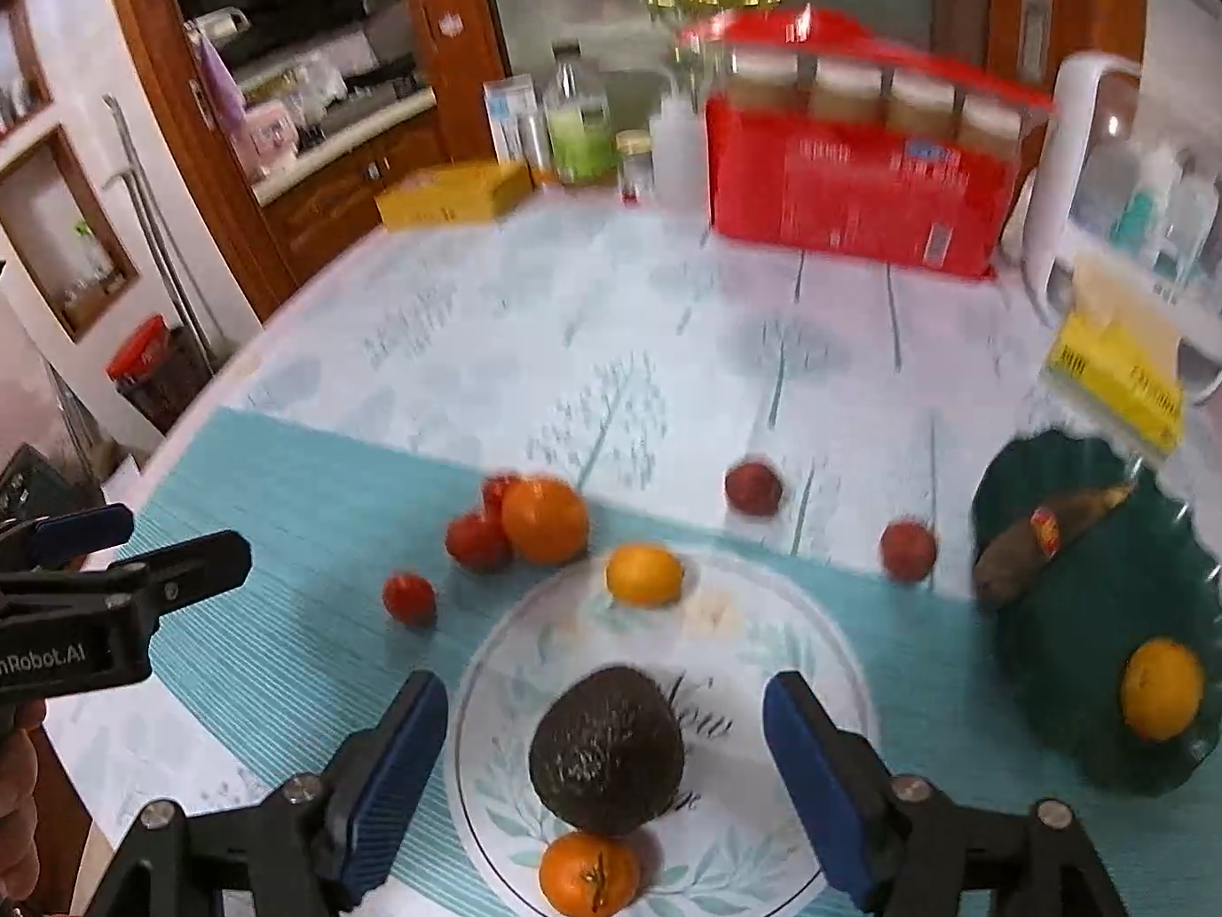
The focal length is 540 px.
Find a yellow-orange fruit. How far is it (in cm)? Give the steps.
Location: (645, 574)
Opposite edges: (603, 575), (685, 575)
Apparent size = 685 - 603 = 82 px
True size ≈ 3.9 cm
Distance from the camera = focal length · true size / apparent size = 540 · 3.9 / 82 = 25.7 cm
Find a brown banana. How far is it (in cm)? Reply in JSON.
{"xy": [1038, 537], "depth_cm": 21.1}
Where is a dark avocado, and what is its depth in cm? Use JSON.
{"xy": [608, 752], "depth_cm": 18.4}
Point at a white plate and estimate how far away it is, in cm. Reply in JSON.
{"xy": [790, 865], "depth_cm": 19.1}
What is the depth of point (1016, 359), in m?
0.336
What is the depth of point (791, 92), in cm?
30.1
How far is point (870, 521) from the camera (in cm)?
27.7
